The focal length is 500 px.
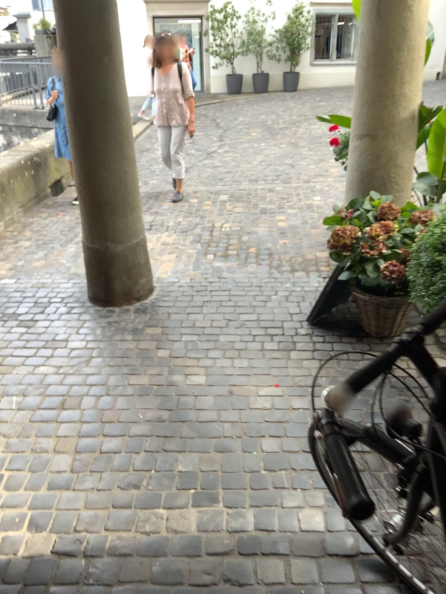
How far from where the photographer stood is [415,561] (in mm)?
1515

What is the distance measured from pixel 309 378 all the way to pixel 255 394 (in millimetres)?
286

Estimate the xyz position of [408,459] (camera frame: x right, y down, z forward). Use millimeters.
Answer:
(404, 366, 1077)

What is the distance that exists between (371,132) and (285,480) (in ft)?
6.40

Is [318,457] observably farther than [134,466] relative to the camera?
No

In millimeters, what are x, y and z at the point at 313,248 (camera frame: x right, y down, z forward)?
(767, -354, 4172)

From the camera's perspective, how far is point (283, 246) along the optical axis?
4.23 metres

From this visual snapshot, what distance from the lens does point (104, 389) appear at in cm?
245

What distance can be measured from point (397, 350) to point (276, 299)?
246 centimetres

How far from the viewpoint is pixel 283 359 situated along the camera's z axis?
8.65 ft

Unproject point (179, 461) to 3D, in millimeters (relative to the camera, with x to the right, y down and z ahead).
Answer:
(-172, 685, 1990)

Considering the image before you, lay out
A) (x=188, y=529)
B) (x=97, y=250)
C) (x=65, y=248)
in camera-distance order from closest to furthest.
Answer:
(x=188, y=529), (x=97, y=250), (x=65, y=248)

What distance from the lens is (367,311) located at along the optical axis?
277cm

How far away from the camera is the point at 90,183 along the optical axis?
3002mm

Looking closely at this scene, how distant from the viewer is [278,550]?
1607mm

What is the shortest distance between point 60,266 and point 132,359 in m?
1.70

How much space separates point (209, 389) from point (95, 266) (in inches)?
51.2

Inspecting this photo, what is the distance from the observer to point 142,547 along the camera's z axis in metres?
1.64

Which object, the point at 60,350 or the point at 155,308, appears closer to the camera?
the point at 60,350

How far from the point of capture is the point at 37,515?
1776mm

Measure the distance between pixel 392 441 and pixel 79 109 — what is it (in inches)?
97.7

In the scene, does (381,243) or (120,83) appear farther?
(120,83)

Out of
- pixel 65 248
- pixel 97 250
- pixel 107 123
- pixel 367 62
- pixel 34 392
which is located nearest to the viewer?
pixel 34 392
